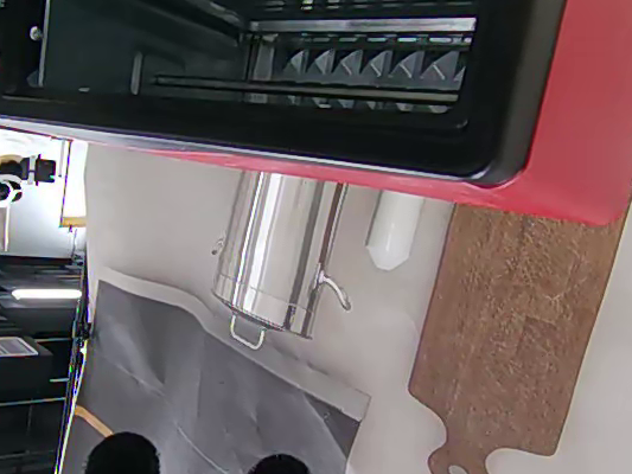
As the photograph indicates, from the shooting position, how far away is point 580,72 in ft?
0.757

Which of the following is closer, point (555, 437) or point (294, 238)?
point (555, 437)

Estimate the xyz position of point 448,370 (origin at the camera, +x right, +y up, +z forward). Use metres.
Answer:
(0.118, -0.120, 0.578)

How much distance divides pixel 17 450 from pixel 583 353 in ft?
12.503

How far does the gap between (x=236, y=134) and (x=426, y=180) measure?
7.6cm

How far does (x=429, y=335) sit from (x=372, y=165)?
41.6cm

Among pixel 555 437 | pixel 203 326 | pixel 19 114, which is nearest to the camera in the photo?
pixel 19 114

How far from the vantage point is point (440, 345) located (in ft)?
1.920

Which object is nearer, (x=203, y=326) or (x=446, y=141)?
(x=446, y=141)

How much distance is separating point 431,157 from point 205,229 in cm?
67.0

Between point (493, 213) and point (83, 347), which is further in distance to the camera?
point (83, 347)

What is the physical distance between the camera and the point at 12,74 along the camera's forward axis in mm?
324

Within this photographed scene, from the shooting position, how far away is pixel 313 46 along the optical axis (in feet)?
1.387

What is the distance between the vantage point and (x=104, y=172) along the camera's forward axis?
40.01 inches

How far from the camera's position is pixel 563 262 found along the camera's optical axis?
52.6 cm

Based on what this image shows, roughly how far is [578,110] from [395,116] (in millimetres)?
75

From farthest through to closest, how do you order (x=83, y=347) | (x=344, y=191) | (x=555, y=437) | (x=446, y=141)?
(x=83, y=347), (x=344, y=191), (x=555, y=437), (x=446, y=141)

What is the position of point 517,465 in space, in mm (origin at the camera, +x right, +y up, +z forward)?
(167, -190, 531)

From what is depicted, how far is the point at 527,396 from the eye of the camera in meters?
0.532

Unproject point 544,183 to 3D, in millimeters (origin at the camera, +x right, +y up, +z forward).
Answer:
(76, 17, 226)

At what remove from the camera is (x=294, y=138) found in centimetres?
22.1

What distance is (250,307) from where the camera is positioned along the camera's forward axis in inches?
29.79

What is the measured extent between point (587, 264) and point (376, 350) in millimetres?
210
